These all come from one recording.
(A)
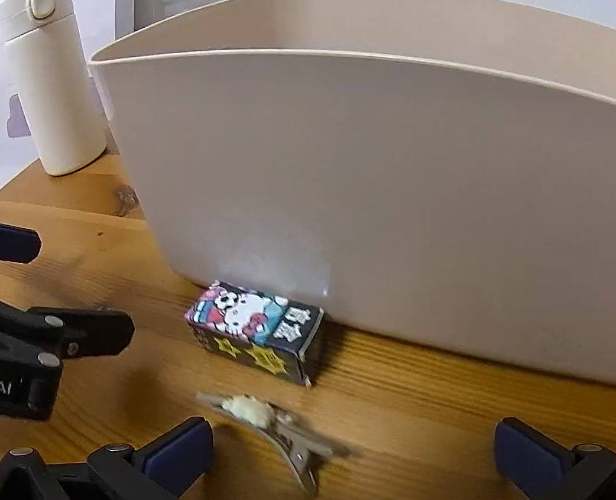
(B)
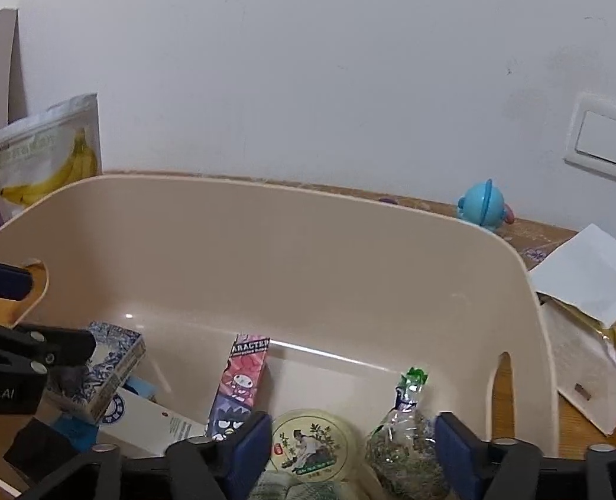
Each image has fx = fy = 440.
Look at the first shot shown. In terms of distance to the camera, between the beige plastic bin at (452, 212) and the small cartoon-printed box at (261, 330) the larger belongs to the small cartoon-printed box.
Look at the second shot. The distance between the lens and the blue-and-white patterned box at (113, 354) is 24.1 cm.
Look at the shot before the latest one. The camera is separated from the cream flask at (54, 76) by 29.4 cm.
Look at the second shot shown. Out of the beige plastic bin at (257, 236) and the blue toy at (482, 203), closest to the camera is the beige plastic bin.
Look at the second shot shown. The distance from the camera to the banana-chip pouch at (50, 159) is 37.3 cm.
